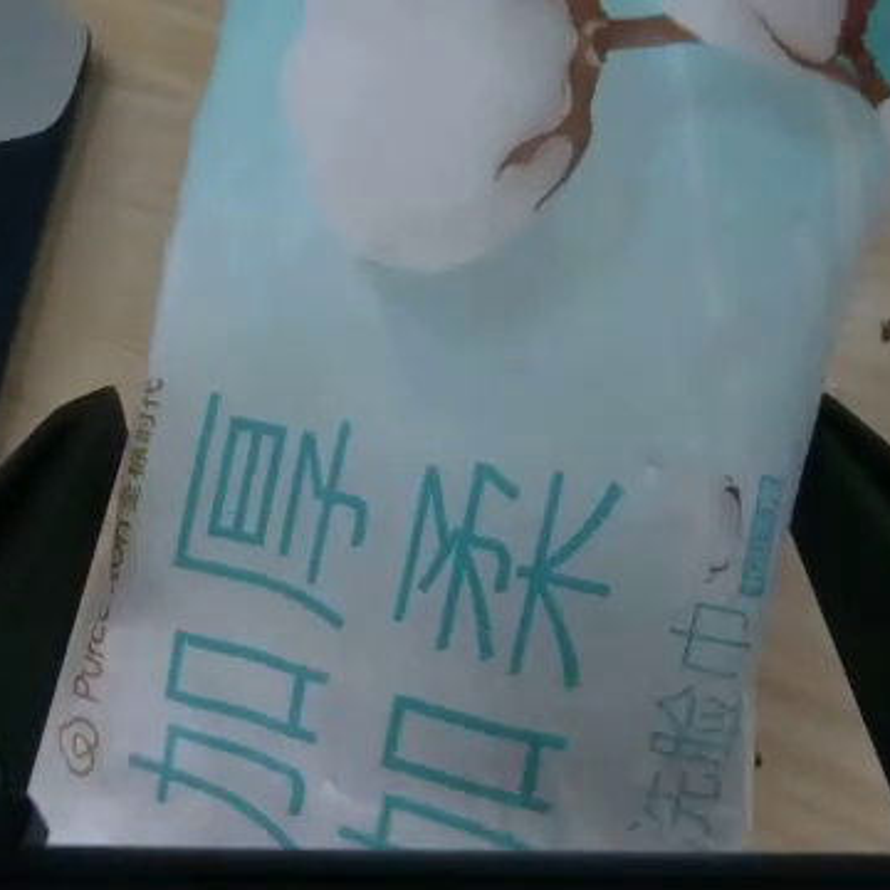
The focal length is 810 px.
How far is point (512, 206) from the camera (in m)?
0.101
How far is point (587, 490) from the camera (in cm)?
9.7
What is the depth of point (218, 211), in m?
0.110
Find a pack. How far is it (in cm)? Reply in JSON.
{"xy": [461, 740], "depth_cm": 10.0}
